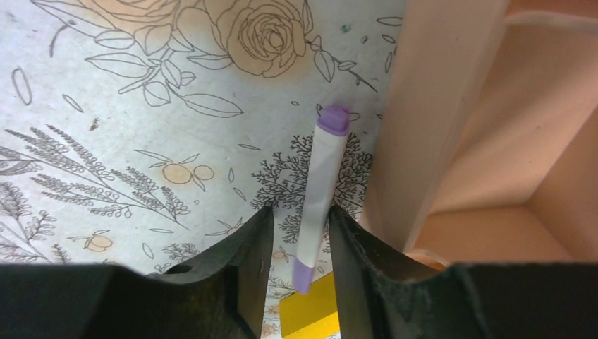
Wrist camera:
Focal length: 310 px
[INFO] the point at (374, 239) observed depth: 9.6 cm
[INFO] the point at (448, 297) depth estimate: 3.3 cm
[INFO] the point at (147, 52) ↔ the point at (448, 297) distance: 10.3 cm
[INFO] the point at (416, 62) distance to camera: 9.1 cm
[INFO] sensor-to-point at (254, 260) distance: 8.4 cm
